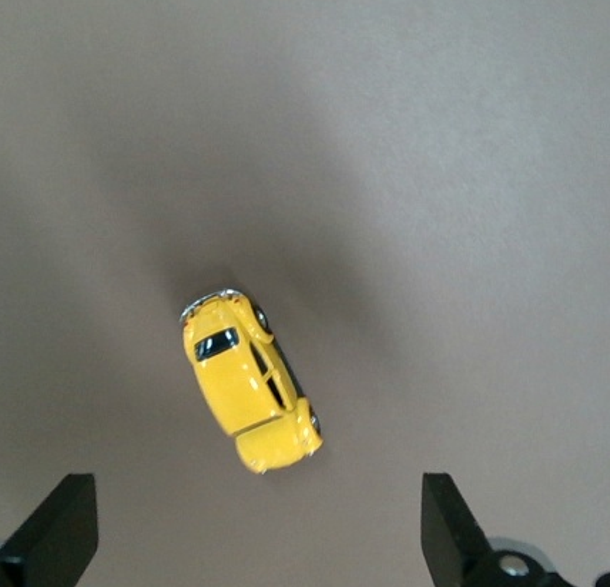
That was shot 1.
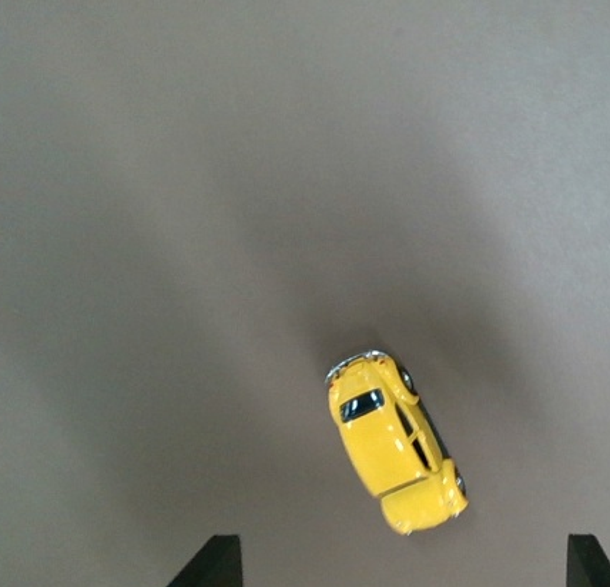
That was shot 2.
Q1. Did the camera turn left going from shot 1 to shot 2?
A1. yes

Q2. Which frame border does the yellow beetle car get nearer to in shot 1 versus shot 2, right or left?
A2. left

